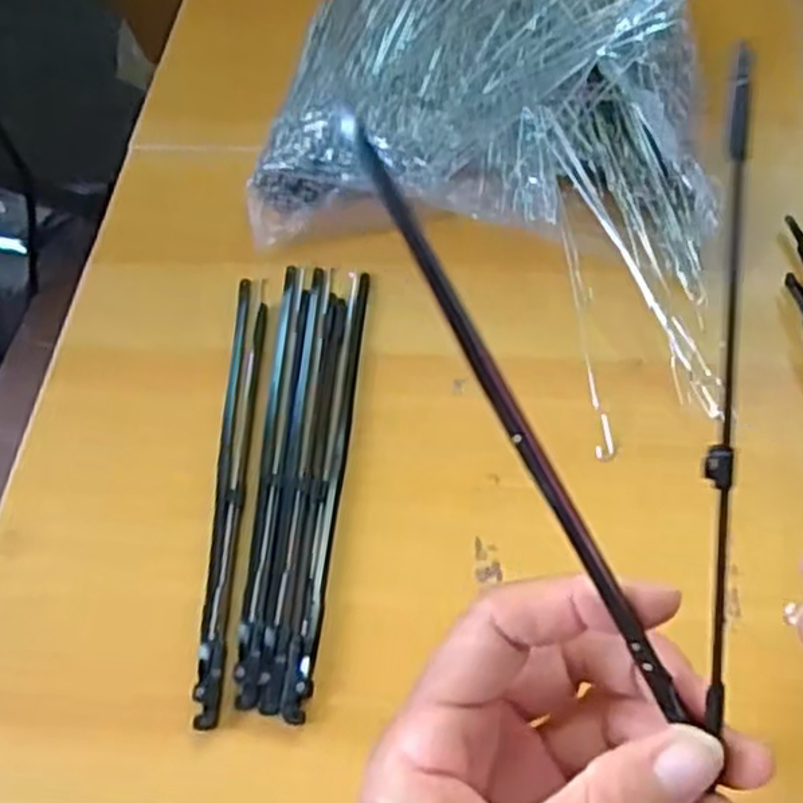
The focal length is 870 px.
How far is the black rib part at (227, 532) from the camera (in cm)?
36.0
